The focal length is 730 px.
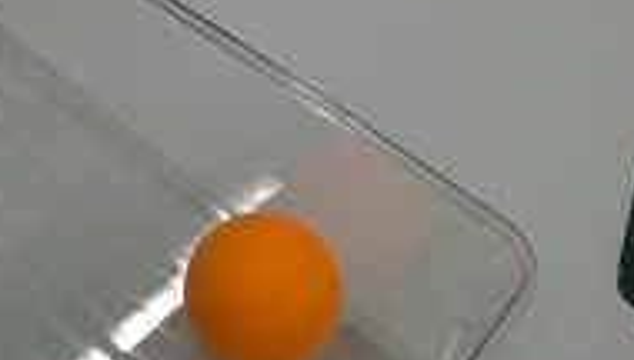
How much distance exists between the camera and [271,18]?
0.943 feet

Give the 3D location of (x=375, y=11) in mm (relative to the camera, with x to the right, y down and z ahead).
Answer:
(23, -68, 294)

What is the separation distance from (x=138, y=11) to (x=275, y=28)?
0.057 metres

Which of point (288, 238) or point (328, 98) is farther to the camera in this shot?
point (328, 98)

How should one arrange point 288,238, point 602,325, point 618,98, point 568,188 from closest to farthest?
point 288,238 → point 602,325 → point 568,188 → point 618,98

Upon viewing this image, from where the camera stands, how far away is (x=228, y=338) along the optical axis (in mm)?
179

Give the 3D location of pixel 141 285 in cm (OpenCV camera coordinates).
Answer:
(-5.4, 3.2, 21.9)

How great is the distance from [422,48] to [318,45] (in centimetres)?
3.9

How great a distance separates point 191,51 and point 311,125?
0.057 m

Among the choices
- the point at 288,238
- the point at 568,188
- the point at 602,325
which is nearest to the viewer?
the point at 288,238

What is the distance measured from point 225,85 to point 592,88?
0.439 feet

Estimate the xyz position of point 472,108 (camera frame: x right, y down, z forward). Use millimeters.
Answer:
(54, -26, 270)

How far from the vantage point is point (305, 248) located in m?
0.184

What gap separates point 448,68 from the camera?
0.280 meters

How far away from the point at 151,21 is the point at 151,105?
0.143 ft

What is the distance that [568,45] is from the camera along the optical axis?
0.955ft

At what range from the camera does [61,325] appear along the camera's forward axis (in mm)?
210

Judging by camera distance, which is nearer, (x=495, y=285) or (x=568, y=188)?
(x=495, y=285)

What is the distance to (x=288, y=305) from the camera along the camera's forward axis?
0.586 ft

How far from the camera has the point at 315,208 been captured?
241 mm

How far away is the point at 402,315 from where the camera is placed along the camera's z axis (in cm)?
22.5

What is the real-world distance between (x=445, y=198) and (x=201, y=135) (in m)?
0.084

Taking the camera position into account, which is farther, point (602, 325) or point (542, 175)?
point (542, 175)
